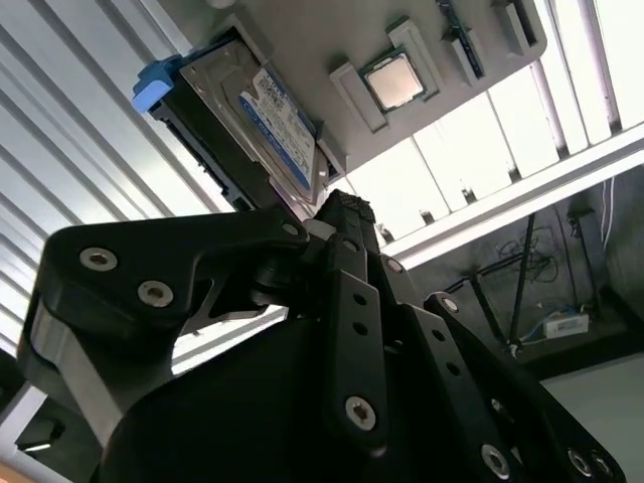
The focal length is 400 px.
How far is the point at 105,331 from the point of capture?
0.069 meters

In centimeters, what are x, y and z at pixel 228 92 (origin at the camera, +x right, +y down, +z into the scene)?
(-4.1, -6.7, 18.1)

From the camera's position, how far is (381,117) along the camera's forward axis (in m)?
0.296

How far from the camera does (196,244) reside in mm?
90

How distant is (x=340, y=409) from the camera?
0.207 feet

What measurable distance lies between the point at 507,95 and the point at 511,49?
3.9 centimetres

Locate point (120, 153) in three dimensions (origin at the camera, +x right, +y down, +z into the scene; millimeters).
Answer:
(-168, -73, 334)

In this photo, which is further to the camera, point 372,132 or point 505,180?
point 505,180

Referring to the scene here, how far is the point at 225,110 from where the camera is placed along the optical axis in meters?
0.168

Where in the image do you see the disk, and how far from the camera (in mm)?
[264, 120], 207 mm

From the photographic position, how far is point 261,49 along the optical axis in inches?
10.48

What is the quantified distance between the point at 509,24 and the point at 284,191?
7.61 inches

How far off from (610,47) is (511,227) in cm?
112.6

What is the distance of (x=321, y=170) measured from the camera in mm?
259

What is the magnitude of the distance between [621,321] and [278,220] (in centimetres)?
183.3

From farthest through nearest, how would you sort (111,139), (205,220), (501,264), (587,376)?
(587,376) > (501,264) > (111,139) > (205,220)

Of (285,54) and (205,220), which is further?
(285,54)

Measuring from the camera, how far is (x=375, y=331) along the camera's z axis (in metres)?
0.086
